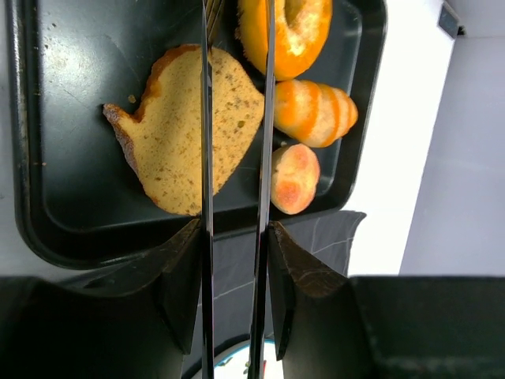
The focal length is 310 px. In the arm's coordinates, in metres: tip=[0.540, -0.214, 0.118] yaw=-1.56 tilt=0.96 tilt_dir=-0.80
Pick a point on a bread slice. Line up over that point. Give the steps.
Bread slice: at (158, 137)
Spot straight below the gripper: (158, 196)
Error right in the image ≈ 0.002 m
Error up in the image ≈ 0.038 m
Image right, in the arm's axes = (cos(yaw), sin(yaw)) = (cos(-1.56), sin(-1.56)) = (0.011, -1.000)
Image up, in the arm's axes = (-sin(yaw), cos(yaw)) = (1.000, 0.011)
Move = error right × image right + error up × image up = 0.002 × (0.011, -1.000) + 0.038 × (1.000, 0.011) = (0.038, -0.002) m
New position = tip + move = (0.540, -0.214) + (0.038, -0.002) = (0.578, -0.216) m
Length of the move = √(0.038² + (-0.002)²) = 0.038 m
Lined up before the move (within 0.02 m)? 0.038 ≥ 0.02, so no
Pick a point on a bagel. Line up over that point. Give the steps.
Bagel: at (302, 20)
Spot straight below the gripper: (158, 196)
Error right in the image ≈ 0.117 m
Error up in the image ≈ 0.118 m
Image right, in the arm's axes = (cos(yaw), sin(yaw)) = (cos(-1.56), sin(-1.56)) = (0.011, -1.000)
Image up, in the arm's axes = (-sin(yaw), cos(yaw)) = (1.000, 0.011)
Move = error right × image right + error up × image up = 0.117 × (0.011, -1.000) + 0.118 × (1.000, 0.011) = (0.119, -0.116) m
New position = tip + move = (0.540, -0.214) + (0.119, -0.116) = (0.659, -0.330) m
Length of the move = √(0.119² + (-0.116)²) = 0.166 m
Lined up before the move (within 0.02 m)? 0.166 ≥ 0.02, so no
